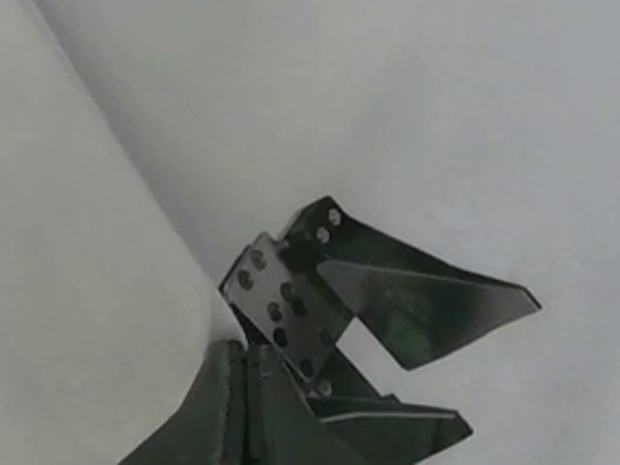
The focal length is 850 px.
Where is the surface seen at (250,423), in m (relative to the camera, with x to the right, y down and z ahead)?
(-0.008, 0.024, 0.107)

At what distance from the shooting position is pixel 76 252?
17.2cm

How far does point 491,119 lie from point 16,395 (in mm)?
119

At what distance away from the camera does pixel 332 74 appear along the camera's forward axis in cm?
18.3

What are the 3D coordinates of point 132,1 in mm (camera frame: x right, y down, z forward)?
(-37, -48, 174)

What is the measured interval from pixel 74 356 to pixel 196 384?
6.0cm

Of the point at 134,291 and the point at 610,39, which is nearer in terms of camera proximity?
the point at 134,291

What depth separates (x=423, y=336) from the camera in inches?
7.37

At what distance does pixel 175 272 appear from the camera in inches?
6.92

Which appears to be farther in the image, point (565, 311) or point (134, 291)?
point (565, 311)

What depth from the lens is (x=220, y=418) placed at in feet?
0.349

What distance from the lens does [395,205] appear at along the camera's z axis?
18.6cm

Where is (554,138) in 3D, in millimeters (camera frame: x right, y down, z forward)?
(55, -21, 195)

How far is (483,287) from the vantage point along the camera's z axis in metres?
0.191

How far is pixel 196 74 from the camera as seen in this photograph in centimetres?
17.7

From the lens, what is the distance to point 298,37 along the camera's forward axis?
0.182m

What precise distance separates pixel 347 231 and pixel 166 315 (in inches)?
1.68

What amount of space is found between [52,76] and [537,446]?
0.134 metres

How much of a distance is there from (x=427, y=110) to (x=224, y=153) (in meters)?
0.046
